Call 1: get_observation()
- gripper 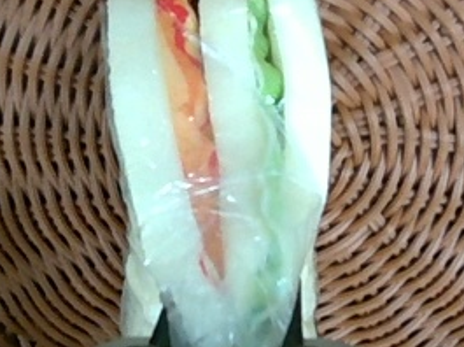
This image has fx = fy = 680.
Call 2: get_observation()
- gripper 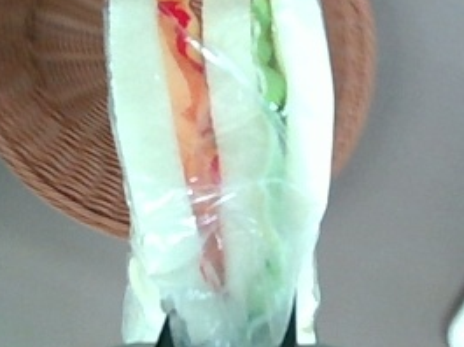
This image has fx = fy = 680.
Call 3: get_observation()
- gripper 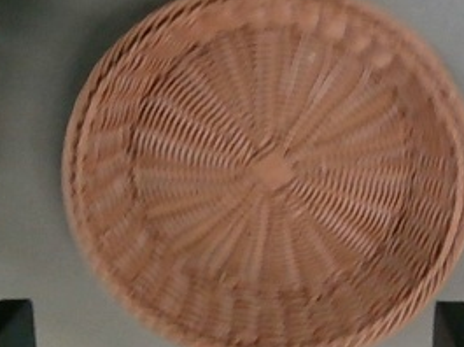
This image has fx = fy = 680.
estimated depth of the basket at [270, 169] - 52.1 cm
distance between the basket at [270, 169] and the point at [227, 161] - 3.4 cm
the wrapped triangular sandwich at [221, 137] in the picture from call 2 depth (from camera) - 14.4 cm
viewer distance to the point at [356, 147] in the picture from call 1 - 20.1 cm
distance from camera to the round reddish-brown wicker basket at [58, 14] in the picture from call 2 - 51.0 cm
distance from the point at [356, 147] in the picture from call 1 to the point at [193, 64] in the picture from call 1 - 6.8 cm
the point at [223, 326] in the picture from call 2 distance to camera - 13.1 cm
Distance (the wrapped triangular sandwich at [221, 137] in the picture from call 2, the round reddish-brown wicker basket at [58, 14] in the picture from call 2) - 40.3 cm
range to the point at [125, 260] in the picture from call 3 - 53.6 cm
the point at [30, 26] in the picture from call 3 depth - 51.1 cm
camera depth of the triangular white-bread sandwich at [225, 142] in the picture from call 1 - 14.6 cm
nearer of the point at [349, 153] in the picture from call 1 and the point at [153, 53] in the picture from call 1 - The point at [153, 53] in the picture from call 1
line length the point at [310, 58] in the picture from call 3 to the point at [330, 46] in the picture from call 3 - 1.7 cm
